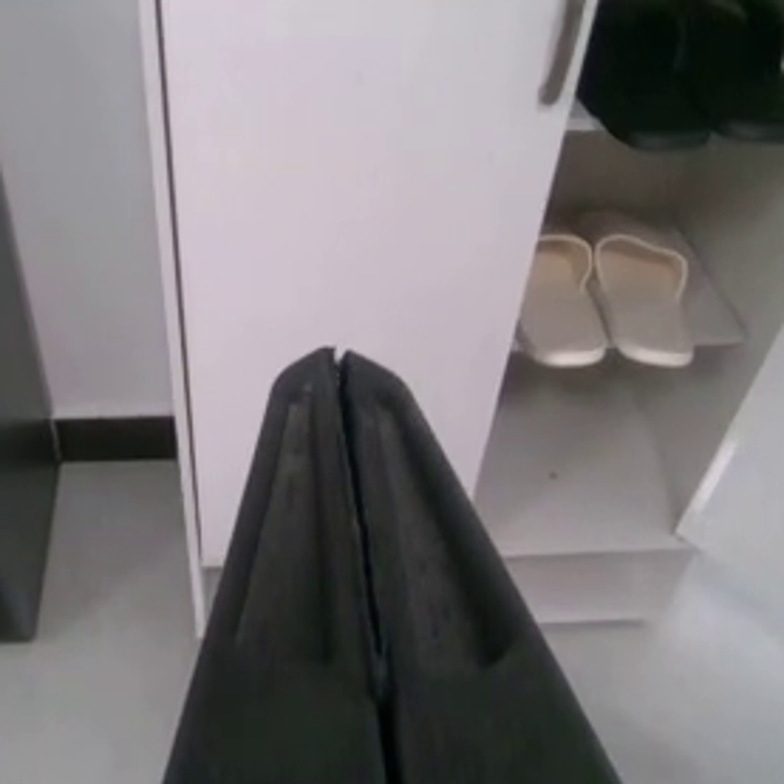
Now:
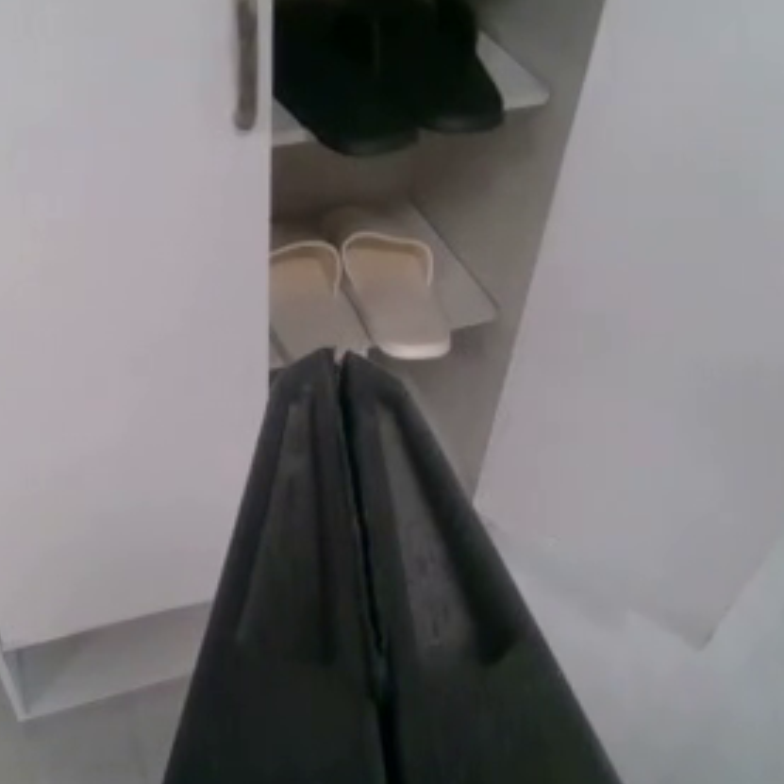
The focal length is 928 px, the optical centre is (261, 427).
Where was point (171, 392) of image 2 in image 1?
[416, 348]
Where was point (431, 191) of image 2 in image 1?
[697, 209]
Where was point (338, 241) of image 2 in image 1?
[593, 241]
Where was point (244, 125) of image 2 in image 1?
[547, 101]
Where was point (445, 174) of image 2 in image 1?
[715, 190]
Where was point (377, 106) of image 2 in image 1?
[672, 105]
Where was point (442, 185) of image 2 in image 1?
[710, 201]
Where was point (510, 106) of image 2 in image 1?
out of view
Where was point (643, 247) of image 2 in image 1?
out of view
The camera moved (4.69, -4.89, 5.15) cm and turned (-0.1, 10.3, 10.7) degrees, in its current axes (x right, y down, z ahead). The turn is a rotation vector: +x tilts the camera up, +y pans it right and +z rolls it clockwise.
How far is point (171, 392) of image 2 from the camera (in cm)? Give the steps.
Same point in image 1: (416, 348)
Lens distortion: small
With the camera's turn undone = (416, 348) rotated by (0.1, -10.3, -10.7) degrees = (231, 336)
Parallax in x = 231 - 171 = 60 px
Pixels from centre = 231 - 261 = -30 px
Depth = (focal length * move right - pixels from centre * move ahead) / parallax = (928 * 4.69 - (-30) * 5.15) / 60 = (4352.32 - (-154.5)) / 60 = 4506.82 / 60 = 75.1 cm
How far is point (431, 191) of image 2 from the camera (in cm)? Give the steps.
Same point in image 1: (697, 209)
Lens distortion: small
With the camera's turn undone = (697, 209) rotated by (0.1, -10.3, -10.7) degrees = (464, 163)
Parallax in x = 464 - 431 = 33 px
Pixels from centre = 464 - 261 = 203 px
Depth = (focal length * move right - pixels from centre * move ahead) / parallax = (928 * 4.69 - 203 * 5.15) / 33 = (4352.32 - 1045.45) / 33 = 3306.87 / 33 = 100.2 cm
